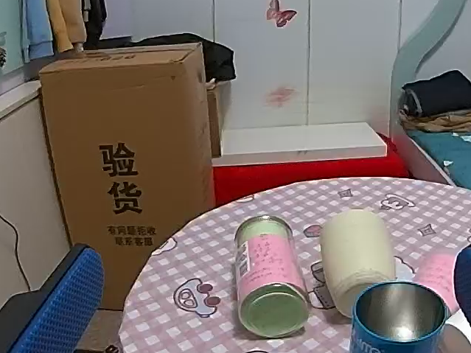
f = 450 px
Q1. If the robot was trying to centre the large cardboard box @ [129, 155], did its aim overshoot to the right?
A1. yes

Q2. Suppose a sheet of paper hides the photo's right half. Would most of the cream cup be hidden?
A2. yes

